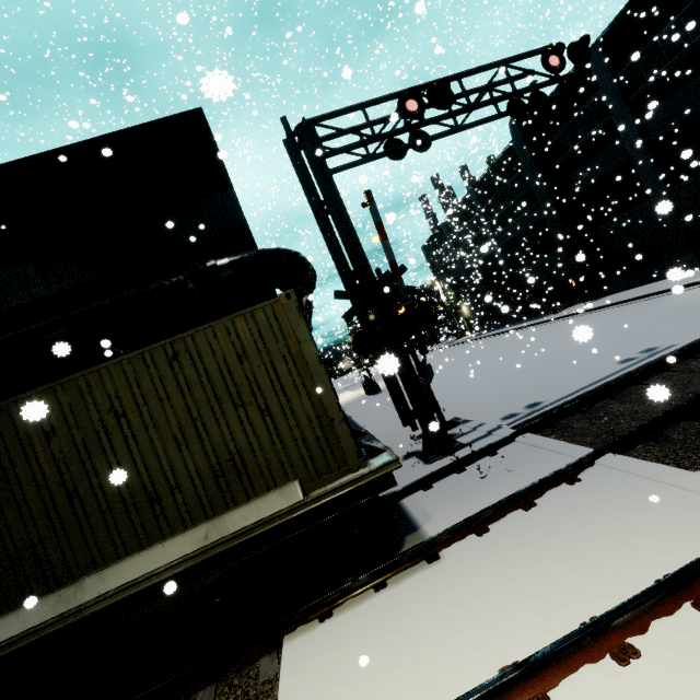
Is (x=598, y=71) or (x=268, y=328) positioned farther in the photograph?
(x=598, y=71)

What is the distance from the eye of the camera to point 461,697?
2.65 metres

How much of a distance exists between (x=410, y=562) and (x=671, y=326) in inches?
520

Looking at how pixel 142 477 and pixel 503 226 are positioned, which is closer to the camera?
pixel 142 477

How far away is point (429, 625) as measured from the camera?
3645 millimetres

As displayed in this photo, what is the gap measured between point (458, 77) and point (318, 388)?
9463 millimetres

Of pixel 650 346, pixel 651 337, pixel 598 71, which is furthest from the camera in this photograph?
pixel 598 71

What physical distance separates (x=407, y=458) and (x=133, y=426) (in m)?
6.51

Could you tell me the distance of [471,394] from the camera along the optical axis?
14.5 m

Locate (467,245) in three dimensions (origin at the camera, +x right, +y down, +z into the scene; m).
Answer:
(14.10, -12.53, 41.97)

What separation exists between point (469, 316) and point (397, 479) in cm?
4360

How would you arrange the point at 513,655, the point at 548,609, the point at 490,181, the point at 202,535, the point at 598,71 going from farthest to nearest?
the point at 490,181
the point at 598,71
the point at 202,535
the point at 548,609
the point at 513,655

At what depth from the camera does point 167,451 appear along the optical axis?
455 centimetres

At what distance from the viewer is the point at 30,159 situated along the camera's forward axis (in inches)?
352

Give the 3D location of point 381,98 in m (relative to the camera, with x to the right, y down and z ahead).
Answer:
(0.78, -6.29, 8.77)

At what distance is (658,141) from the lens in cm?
2011

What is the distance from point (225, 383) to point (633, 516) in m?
5.13

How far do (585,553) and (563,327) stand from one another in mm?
21667

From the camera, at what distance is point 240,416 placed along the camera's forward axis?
15.4ft

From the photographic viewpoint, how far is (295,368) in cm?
482

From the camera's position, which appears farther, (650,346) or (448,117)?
(650,346)

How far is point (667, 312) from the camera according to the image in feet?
47.4

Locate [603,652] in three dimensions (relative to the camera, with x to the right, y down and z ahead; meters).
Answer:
(1.96, 2.35, 2.71)
